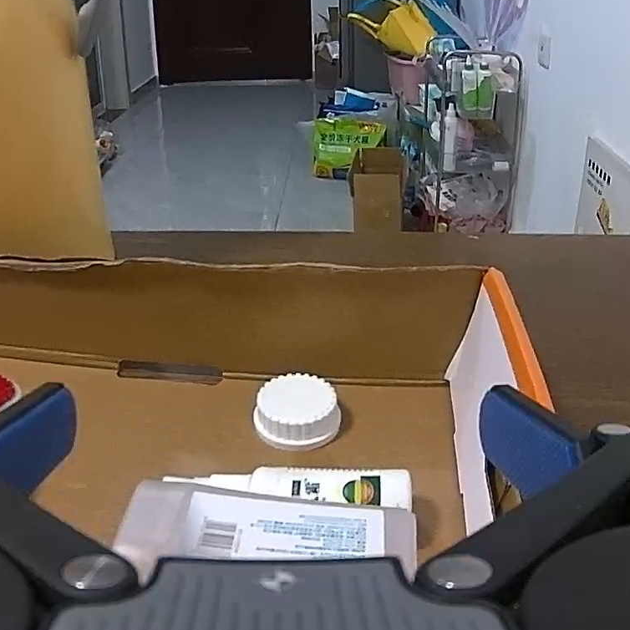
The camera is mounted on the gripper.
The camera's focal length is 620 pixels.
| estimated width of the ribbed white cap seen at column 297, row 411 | 4.0 centimetres |
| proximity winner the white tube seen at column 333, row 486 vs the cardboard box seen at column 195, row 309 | The white tube |
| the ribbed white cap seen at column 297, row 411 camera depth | 27.6 centimetres |
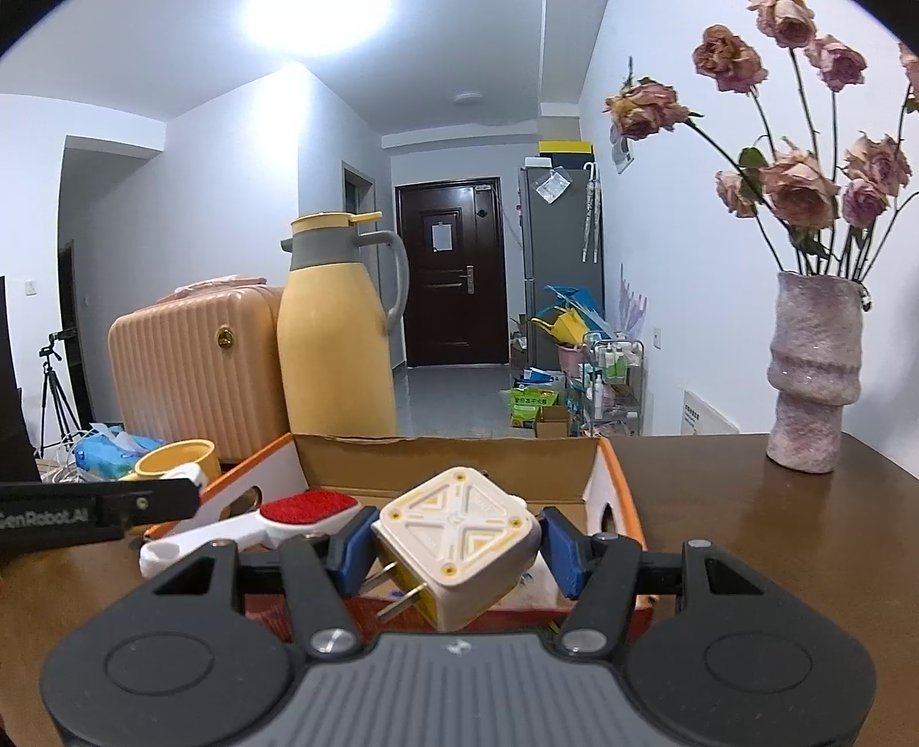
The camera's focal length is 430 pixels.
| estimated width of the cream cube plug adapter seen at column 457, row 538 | 4.5 centimetres |
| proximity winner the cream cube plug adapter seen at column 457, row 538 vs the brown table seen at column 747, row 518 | The cream cube plug adapter |
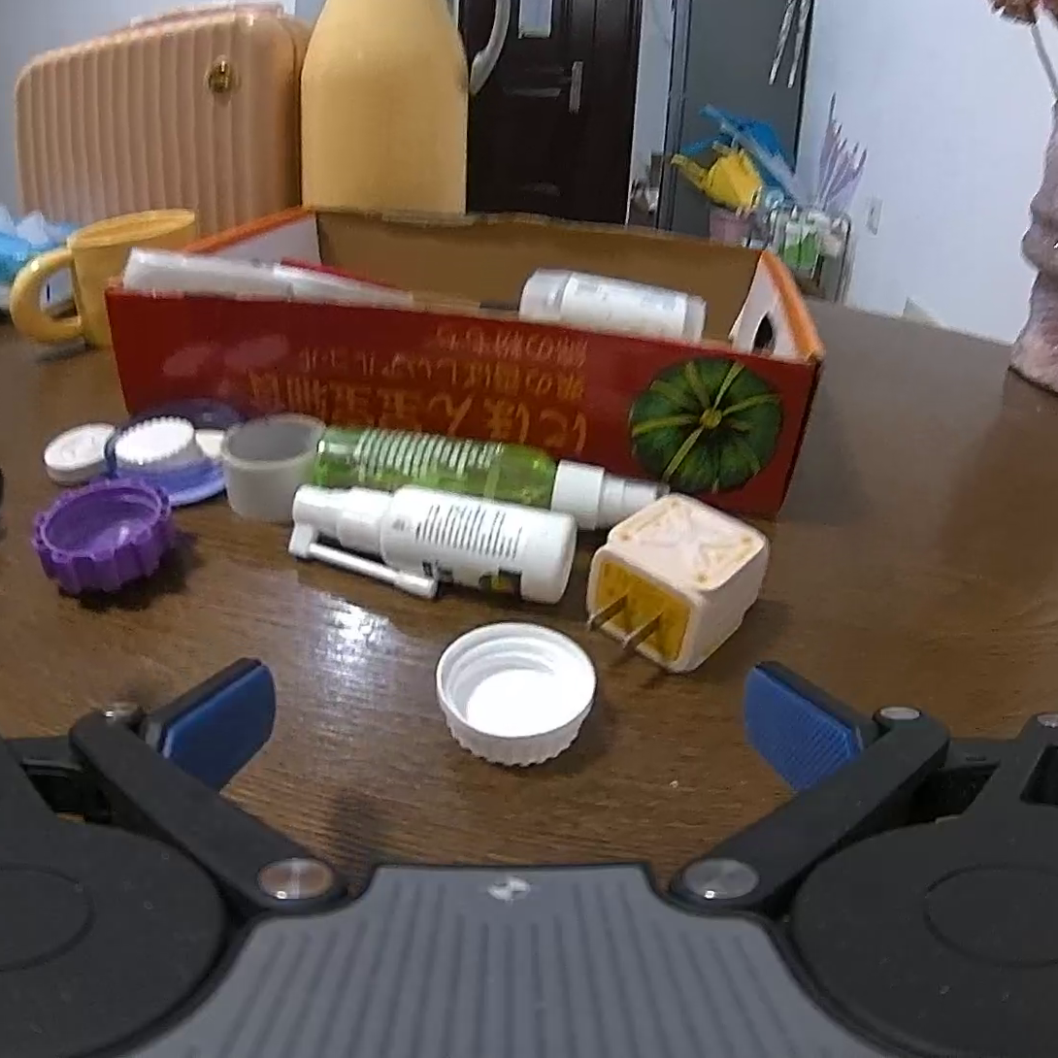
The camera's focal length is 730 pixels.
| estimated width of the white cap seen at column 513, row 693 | 4.1 centimetres |
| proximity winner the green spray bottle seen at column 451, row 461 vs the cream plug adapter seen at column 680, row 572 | The cream plug adapter |
